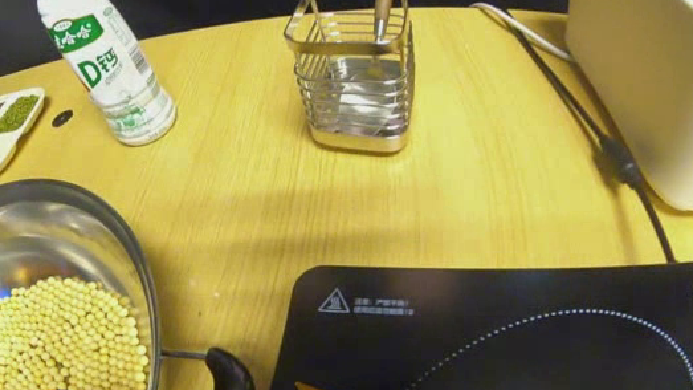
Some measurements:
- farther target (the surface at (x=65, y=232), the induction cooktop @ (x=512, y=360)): the surface at (x=65, y=232)
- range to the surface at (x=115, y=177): 340 mm
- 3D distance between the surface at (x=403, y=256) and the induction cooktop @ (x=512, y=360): 110 mm
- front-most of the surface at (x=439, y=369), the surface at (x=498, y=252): the surface at (x=439, y=369)
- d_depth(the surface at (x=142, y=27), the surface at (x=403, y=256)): 307 mm
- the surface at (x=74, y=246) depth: 233 mm
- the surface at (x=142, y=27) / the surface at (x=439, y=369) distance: 659 mm
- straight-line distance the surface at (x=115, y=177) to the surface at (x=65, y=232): 123 mm
